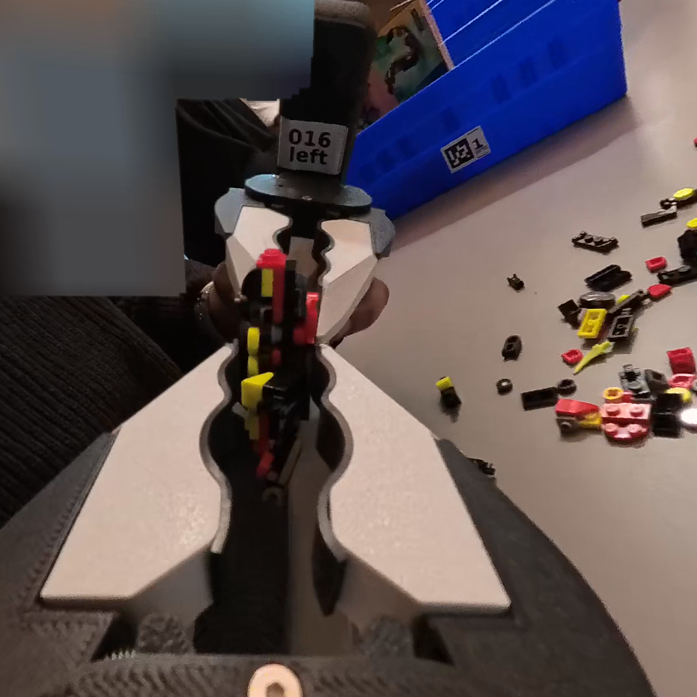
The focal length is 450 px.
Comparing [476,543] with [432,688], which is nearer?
[432,688]

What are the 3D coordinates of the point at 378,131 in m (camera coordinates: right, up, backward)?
(0.024, 0.218, -0.486)

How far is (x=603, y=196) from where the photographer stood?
14.03 inches

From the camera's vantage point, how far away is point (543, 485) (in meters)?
0.206

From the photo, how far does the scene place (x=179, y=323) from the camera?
0.332 metres

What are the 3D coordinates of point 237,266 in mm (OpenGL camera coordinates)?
(-47, 34, -182)

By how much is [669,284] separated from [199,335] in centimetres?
28.9

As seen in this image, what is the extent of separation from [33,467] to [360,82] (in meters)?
0.242

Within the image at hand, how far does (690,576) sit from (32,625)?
0.616 ft

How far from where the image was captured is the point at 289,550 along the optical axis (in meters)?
0.243

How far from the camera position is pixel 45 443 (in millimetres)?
173

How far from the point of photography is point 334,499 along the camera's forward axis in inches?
3.06

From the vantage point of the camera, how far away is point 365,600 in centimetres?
6.9

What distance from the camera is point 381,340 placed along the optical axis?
36.6 cm

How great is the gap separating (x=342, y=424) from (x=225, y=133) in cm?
111.3

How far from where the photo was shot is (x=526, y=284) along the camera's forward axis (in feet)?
1.065

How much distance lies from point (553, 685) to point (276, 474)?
0.297 feet

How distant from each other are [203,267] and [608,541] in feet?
1.108

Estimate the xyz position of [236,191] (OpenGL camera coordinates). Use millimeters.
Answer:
(-65, 87, -251)
